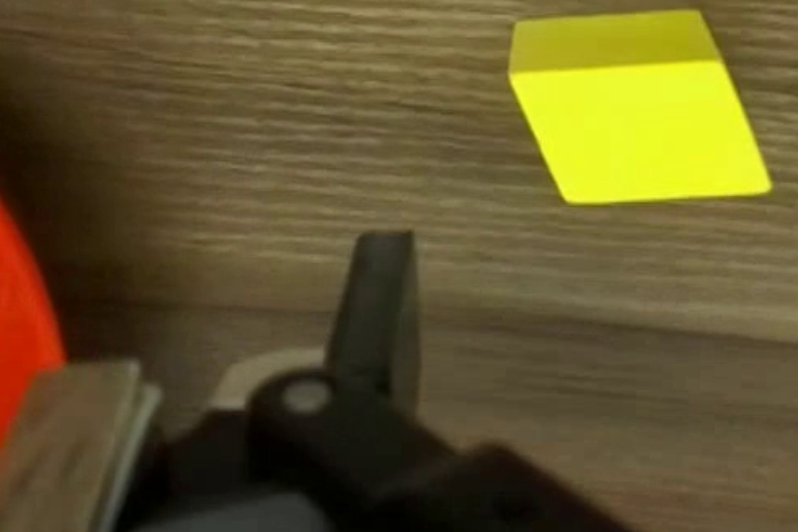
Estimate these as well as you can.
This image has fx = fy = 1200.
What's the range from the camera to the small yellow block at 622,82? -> 9.0 inches, roughly.
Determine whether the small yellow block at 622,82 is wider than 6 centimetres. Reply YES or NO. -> NO
